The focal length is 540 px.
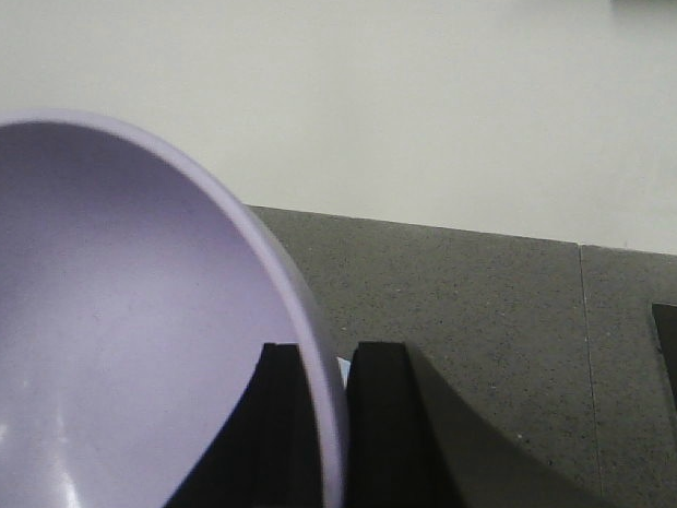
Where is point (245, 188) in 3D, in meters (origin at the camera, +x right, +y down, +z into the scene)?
(-0.130, -0.092, 0.752)

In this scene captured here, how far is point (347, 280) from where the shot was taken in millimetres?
597

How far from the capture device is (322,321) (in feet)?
0.32

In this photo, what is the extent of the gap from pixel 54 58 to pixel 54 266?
0.72 m

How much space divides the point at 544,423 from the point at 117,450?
14.15 inches

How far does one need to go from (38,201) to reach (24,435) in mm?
68

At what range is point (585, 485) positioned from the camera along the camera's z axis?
0.38 metres

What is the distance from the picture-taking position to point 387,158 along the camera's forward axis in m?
0.66

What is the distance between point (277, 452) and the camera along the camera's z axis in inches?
3.04

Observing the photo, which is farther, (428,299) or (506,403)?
(428,299)

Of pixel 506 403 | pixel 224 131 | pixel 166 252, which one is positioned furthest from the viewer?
pixel 224 131

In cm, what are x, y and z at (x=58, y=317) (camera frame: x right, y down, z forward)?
(-7.8, 1.8, 15.3)

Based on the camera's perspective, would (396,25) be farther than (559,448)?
Yes

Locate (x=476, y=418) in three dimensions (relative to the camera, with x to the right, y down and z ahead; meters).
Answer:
(0.021, 0.025, 0.084)

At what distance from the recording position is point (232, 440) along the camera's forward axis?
0.08 m

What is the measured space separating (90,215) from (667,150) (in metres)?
0.59

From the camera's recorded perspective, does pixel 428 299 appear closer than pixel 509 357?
No

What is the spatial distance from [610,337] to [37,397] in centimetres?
48.5

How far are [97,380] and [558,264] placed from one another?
0.55m

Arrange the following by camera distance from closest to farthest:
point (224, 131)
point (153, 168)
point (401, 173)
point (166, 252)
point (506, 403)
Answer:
point (153, 168), point (166, 252), point (506, 403), point (401, 173), point (224, 131)

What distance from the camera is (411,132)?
2.073 ft

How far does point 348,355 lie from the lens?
0.50m

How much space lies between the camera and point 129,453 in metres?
0.15
